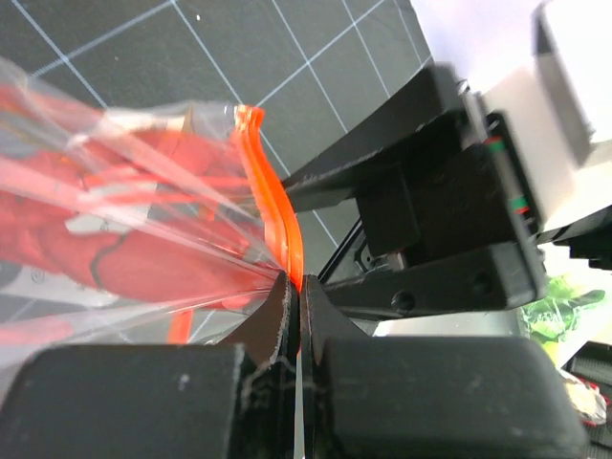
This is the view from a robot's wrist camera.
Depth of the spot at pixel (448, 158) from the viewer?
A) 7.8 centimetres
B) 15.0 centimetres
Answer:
B)
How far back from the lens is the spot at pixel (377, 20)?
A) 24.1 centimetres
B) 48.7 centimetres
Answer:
B)
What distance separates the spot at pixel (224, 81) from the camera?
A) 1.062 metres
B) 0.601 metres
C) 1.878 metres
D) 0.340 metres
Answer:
D)
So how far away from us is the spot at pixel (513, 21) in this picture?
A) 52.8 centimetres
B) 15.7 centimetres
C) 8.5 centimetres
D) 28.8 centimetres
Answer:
A)
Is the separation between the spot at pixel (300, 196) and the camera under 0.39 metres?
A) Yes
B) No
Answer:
A)
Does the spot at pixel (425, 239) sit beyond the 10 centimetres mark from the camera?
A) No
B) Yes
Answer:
B)
